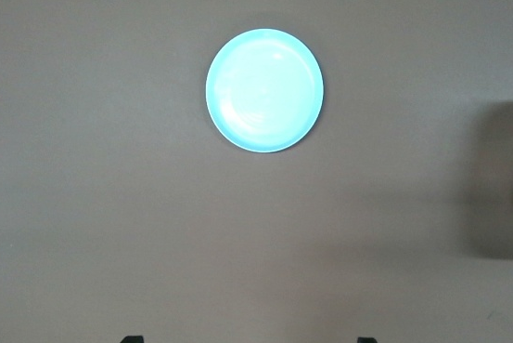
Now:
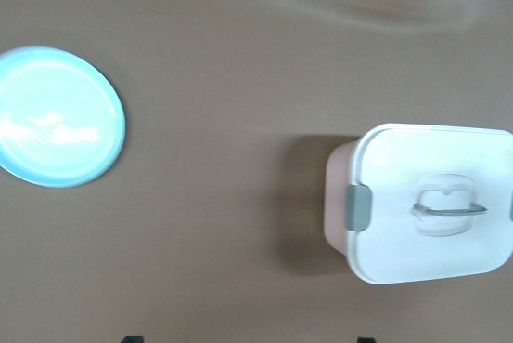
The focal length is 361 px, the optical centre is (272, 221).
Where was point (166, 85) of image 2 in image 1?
[363, 54]
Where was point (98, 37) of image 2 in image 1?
[306, 14]
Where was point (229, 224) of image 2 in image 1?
[414, 196]
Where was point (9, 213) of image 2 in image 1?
[224, 174]
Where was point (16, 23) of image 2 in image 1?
[242, 10]
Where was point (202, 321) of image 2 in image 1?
[377, 290]
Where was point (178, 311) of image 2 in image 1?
[355, 277]
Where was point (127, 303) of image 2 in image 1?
[310, 263]
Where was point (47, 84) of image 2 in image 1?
[261, 61]
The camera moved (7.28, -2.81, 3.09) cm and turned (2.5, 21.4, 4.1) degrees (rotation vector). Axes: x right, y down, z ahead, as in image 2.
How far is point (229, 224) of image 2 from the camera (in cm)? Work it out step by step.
Match in image 1: (414, 196)
Lens distortion: small
Without the rotation = (414, 196) rotated by (-2.5, -21.4, -4.1) degrees = (271, 208)
Parallax in x = 271 − 229 = 42 px
Pixels from centre = 271 − 272 = -1 px
Depth = (focal length × move right − pixels from centre × move ahead) ÷ parallax = (361 × 7.28 − (-1) × 3.09) ÷ 42 = (2628.08 − (-3.09)) ÷ 42 = 2631.17 ÷ 42 = 62.6 cm
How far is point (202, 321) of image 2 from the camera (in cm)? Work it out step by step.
Match in image 1: (377, 290)
Lens distortion: small
Without the rotation = (377, 290) rotated by (-2.5, -21.4, -4.1) degrees = (245, 301)
Parallax in x = 245 − 202 = 43 px
Pixels from centre = 245 − 272 = -27 px
Depth = (focal length × move right − pixels from centre × move ahead) ÷ parallax = (361 × 7.28 − (-27) × 3.09) ÷ 43 = (2628.08 − (-83.43)) ÷ 43 = 2711.51 ÷ 43 = 63.1 cm
